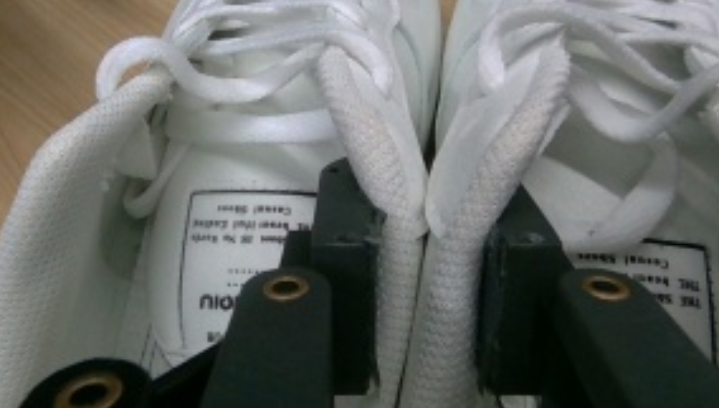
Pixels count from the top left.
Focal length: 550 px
What is the depth value of the point at (67, 67) in centimeters? A rough figure will do.

about 26 cm

Tell me the distance from the viewpoint to the point at (459, 153). [centimeters] A rough figure will do.

about 10 cm

I want the one farther from the camera, the point at (489, 209) or the point at (315, 158).

the point at (315, 158)

What's the 3D distance the point at (67, 67) to the point at (689, 262) in centimeters? A rough figure will do.

about 27 cm

